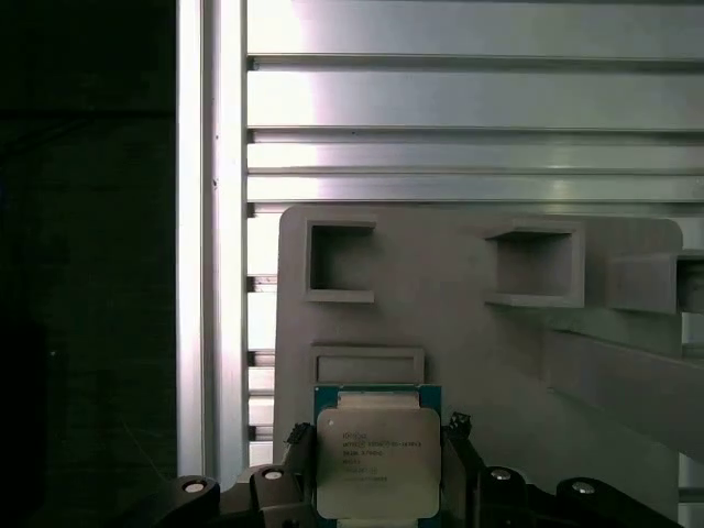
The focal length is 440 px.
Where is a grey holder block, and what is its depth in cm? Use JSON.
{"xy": [539, 252], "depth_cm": 22.4}
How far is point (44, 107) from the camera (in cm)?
105.4
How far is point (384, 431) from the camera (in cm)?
15.0
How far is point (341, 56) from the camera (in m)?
0.237
